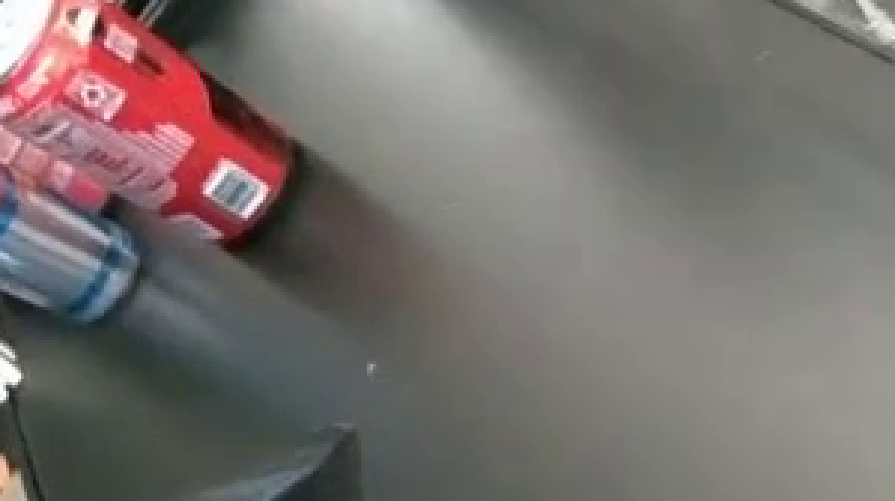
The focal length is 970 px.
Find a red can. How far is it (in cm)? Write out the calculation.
Position in the image: (82, 79)
Opposite edges: (85, 172), (175, 49)
Apparent size = √((175 − 85)² + (172 − 49)²) = 152 px
Real size ≈ 6.2 cm
Depth = focal length × real size ÷ apparent size = 970 × 6.2 ÷ 152 = 39.6 cm
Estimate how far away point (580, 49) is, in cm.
38.2
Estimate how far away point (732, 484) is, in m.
0.268
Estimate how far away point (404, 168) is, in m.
0.411
